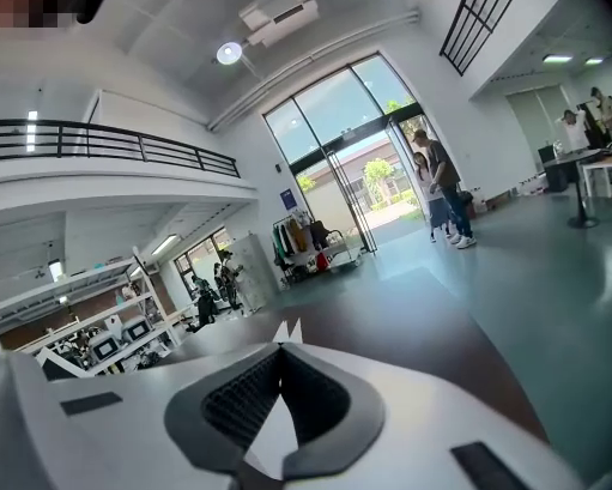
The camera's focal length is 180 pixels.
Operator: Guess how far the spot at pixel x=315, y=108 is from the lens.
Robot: Close to 3677 millimeters.
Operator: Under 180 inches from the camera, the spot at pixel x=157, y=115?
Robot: Yes.
